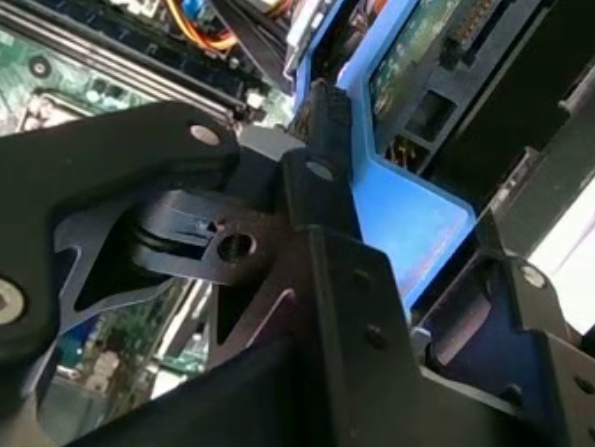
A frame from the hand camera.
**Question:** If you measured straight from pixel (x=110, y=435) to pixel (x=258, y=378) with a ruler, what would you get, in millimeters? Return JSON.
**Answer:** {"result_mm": 18}

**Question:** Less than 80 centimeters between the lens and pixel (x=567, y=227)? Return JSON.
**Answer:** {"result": true}

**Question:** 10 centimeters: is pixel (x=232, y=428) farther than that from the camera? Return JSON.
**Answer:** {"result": false}

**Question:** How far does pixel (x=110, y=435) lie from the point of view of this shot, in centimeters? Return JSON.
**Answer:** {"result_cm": 6.6}

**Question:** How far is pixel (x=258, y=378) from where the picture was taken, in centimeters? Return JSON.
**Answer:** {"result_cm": 7.8}

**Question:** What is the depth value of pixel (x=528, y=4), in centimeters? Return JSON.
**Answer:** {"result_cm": 13.9}

